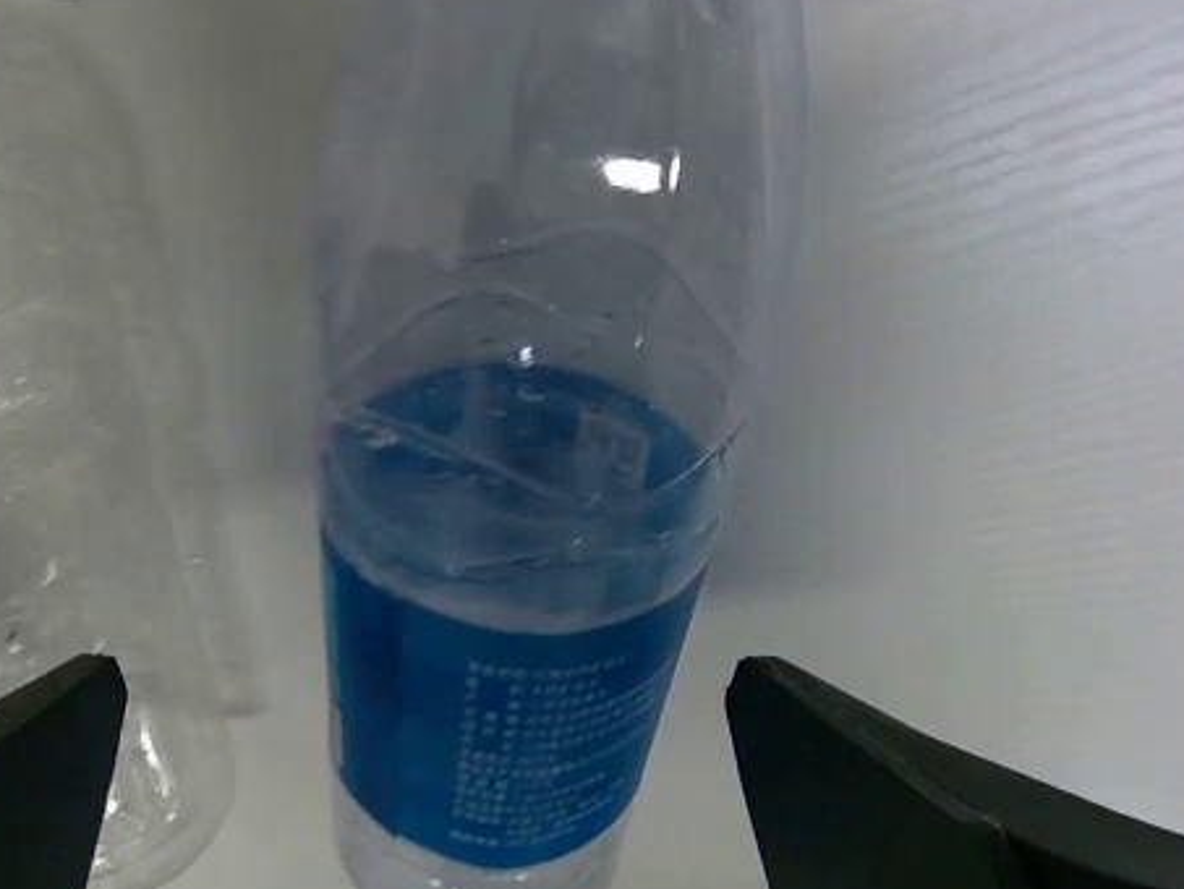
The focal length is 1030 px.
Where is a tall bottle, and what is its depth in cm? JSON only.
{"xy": [565, 145], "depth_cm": 15.7}
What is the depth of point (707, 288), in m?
0.168
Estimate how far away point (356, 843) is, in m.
0.198
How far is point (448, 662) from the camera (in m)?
0.148
